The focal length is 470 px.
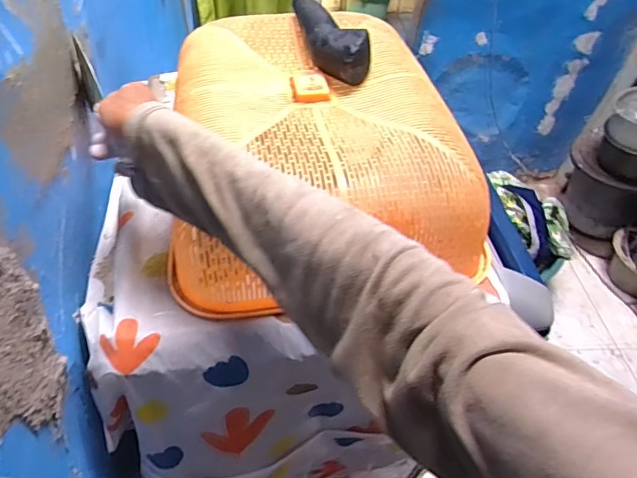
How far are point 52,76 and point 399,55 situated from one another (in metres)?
0.388

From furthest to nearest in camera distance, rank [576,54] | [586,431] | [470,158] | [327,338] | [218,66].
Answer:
1. [576,54]
2. [218,66]
3. [470,158]
4. [327,338]
5. [586,431]

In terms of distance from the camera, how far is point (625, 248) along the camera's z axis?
1.827 m

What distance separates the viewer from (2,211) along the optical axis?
0.348 m

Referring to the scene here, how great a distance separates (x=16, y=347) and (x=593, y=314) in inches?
75.35

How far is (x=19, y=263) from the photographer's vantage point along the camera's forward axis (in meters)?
0.365

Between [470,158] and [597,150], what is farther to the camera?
[597,150]

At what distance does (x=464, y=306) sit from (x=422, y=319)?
0.025 m

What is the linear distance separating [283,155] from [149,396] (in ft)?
0.887

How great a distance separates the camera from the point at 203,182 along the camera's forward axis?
13.74 inches

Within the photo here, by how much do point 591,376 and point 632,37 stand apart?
2071 millimetres

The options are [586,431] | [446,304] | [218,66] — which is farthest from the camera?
[218,66]

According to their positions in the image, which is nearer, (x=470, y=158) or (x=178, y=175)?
(x=178, y=175)

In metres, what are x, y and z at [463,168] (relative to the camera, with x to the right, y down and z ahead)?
(0.131, -0.067, 0.443)

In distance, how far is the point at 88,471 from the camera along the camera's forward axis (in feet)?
1.703

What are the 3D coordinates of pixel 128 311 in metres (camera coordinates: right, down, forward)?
(-0.188, 0.070, 0.456)

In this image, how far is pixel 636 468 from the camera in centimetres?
20.6

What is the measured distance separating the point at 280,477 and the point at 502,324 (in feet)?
1.567

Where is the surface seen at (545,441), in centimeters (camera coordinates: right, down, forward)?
(9.7, 8.6, 22.5)

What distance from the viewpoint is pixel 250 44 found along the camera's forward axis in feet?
1.852

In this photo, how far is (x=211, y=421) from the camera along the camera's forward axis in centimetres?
49.9

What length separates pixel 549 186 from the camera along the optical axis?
2260mm

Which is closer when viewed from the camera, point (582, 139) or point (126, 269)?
point (126, 269)
